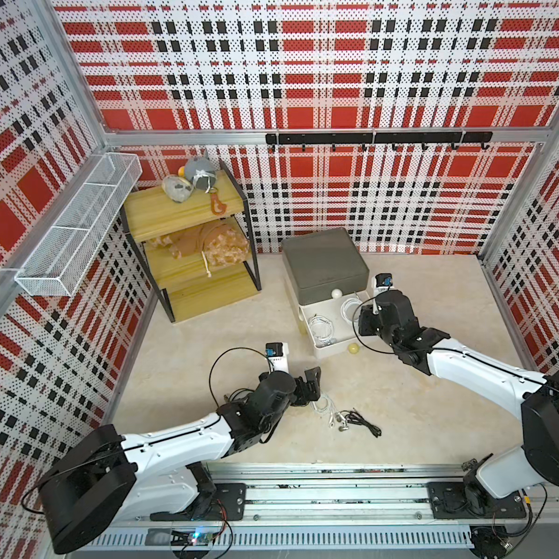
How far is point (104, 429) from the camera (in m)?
0.460
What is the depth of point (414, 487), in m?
0.780
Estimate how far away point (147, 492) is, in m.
0.529
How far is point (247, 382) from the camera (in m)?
0.943
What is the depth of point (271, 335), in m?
1.023
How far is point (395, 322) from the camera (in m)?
0.673
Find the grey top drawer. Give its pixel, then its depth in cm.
(322, 264), 92.3 cm
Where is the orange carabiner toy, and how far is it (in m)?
(218, 207), 0.871 m
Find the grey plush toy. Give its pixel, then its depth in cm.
(201, 171), 87.6 cm
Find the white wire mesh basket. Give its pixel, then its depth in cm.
(57, 268), 69.5 cm
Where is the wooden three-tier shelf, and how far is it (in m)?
(198, 248), 0.923 m
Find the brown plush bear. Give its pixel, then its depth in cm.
(222, 242), 90.1 cm
